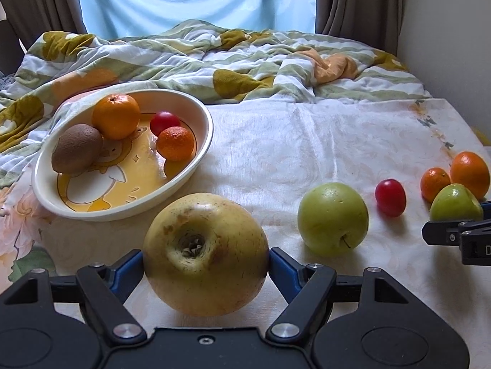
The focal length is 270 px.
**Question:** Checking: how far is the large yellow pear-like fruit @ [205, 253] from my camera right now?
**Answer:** Around 117 millimetres.

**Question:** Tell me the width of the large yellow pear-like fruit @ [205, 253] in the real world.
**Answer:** Around 62 millimetres.

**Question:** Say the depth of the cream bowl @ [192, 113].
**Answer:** Around 283 millimetres.

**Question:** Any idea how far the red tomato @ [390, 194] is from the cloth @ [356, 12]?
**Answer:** Around 1311 millimetres.

